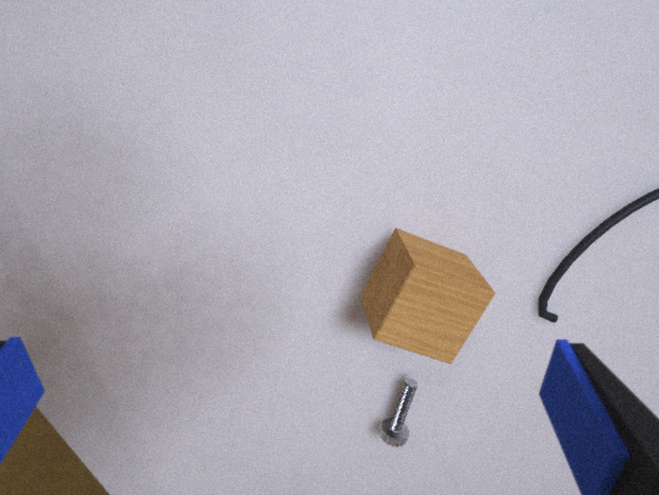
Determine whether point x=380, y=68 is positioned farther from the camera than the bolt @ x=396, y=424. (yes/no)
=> no
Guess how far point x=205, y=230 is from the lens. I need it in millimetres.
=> 338 mm
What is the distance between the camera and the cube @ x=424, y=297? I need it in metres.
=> 0.307 m
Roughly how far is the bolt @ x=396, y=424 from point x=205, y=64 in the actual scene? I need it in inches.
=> 11.8 in
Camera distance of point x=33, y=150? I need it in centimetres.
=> 30.7 cm
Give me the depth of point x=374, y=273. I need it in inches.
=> 14.0 in
